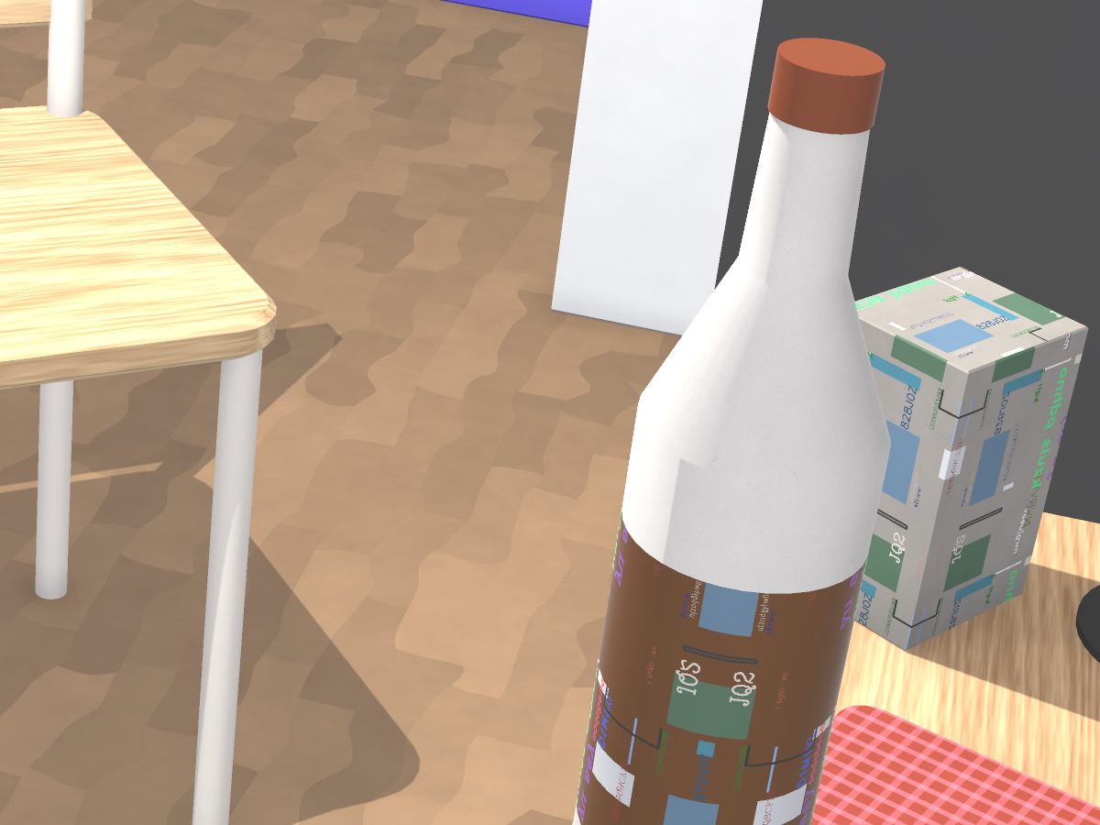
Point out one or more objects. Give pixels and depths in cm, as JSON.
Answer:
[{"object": "bottle", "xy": [750, 496], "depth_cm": 68.0}]

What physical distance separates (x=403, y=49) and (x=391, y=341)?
986 mm

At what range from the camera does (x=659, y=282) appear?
2753 mm

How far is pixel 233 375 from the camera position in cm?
166.1

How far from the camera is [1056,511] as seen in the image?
113.6 cm

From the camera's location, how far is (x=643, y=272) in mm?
2752

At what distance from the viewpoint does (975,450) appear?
3.051 ft

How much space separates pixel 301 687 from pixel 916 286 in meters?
1.189

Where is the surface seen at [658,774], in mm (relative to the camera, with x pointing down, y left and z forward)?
(110, -33, 730)

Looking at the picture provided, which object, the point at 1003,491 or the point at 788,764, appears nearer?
the point at 788,764

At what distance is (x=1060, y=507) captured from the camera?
1135 millimetres

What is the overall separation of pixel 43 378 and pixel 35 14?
0.431 metres

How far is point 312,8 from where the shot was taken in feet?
12.017

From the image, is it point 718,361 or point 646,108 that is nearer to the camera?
point 718,361

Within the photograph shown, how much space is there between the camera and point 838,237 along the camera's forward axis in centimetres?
67.1

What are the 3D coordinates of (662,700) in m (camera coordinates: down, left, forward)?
(0.087, -0.034, 0.719)

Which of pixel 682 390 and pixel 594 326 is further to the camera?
pixel 594 326

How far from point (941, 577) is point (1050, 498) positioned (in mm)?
198
